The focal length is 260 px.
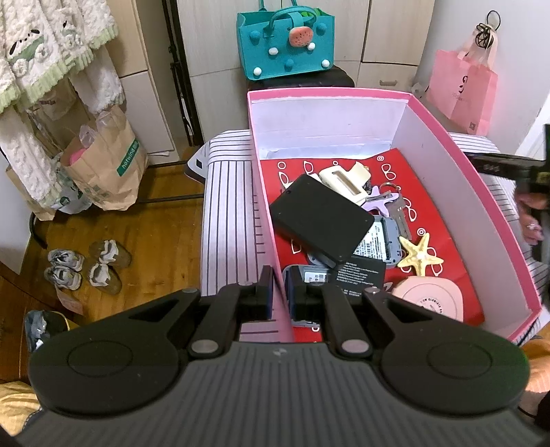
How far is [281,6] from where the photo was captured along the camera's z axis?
0.675m

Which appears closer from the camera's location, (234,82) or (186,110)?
(234,82)

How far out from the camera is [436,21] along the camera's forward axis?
756 millimetres

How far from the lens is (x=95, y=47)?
0.540 meters

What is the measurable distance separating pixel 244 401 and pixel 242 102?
3.466ft

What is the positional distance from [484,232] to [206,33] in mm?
927

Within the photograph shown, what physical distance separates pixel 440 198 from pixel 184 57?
940mm

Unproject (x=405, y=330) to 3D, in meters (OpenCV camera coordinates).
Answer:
(0.036, 0.033, 0.060)

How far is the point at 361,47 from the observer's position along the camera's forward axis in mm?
865

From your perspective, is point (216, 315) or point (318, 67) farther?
point (318, 67)

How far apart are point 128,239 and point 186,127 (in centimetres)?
64.6

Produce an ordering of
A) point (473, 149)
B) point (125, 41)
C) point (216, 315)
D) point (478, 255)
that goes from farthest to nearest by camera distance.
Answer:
point (125, 41), point (473, 149), point (478, 255), point (216, 315)

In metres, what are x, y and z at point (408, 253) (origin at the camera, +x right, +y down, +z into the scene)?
(0.132, 0.041, 0.233)

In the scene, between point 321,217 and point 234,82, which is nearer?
point 321,217

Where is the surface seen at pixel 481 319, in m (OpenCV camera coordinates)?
(0.199, 0.105, 0.175)

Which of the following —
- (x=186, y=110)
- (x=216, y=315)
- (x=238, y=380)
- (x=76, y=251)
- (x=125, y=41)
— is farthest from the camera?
(x=186, y=110)

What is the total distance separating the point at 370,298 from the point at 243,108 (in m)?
1.040

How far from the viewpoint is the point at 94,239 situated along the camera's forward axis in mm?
1008

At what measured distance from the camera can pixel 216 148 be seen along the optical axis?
34.8cm

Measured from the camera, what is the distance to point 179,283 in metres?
0.912

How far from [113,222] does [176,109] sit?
0.644 metres

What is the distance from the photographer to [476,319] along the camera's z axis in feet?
0.581

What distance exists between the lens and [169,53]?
0.934 meters
